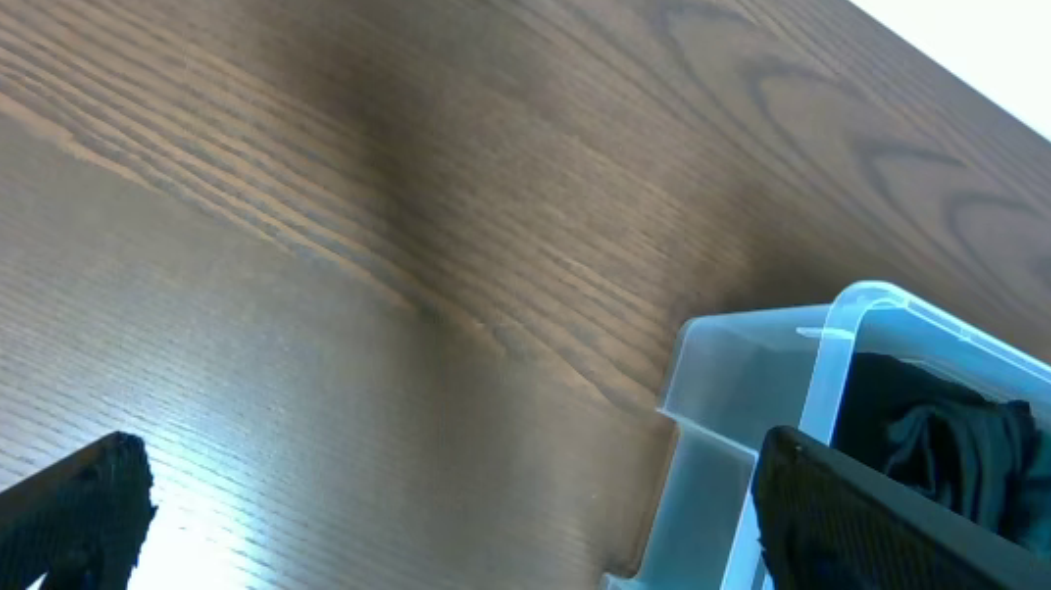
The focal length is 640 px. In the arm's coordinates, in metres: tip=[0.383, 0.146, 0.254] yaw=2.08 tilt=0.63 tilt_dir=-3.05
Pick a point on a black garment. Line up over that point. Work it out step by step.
Black garment: pixel (953, 443)
Spot straight below the gripper: (292, 352)
Offset right in the picture: about 0.272 m
Offset up in the picture: about -0.032 m
Picture right, in the arm's axes = (cos(yaw), sin(yaw)) = (cos(2.08), sin(2.08)) = (-0.487, 0.873)
Picture up, in the arm's axes = (-sin(yaw), cos(yaw)) = (-0.873, -0.487)
Move = offset right * picture right + offset up * picture up = 0.272 * (-0.487, 0.873) + (-0.032) * (-0.873, -0.487) = (-0.105, 0.253) m
Goal = tip + move = (0.383, 0.146) + (-0.105, 0.253) = (0.278, 0.399) m
Distance to move = sqrt((-0.105)^2 + 0.253^2) = 0.274 m
Lined up before the move (within 0.02 m)? 0.274 >= 0.02, so no
